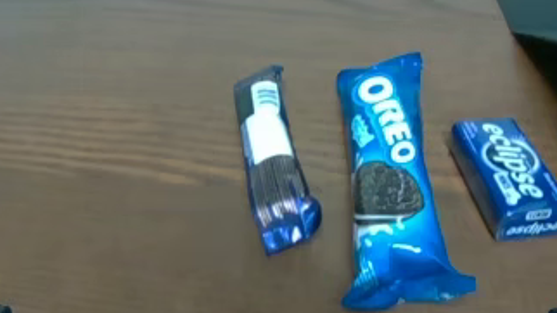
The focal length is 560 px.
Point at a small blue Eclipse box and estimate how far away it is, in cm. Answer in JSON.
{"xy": [516, 191], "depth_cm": 29.3}
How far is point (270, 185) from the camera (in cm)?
29.9
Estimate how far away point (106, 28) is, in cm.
48.4
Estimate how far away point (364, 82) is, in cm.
34.9
